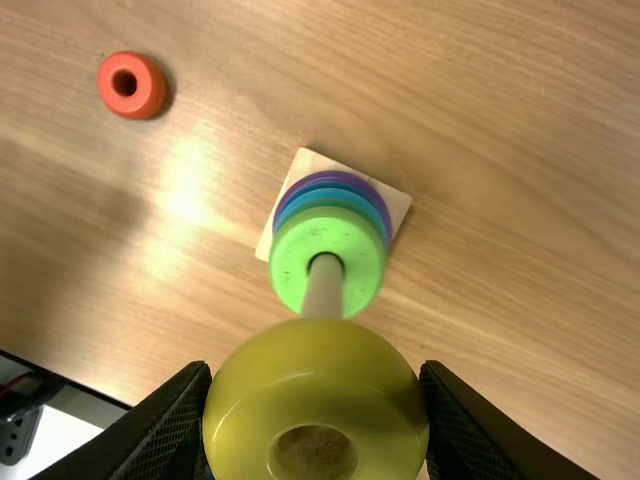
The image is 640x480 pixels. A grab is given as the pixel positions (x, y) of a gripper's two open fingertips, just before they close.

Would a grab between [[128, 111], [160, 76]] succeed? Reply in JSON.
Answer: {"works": false, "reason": "too_narrow"}

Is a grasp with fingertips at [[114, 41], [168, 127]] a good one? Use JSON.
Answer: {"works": true}

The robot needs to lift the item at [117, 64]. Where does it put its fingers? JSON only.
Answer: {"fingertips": [[128, 133], [147, 39]]}

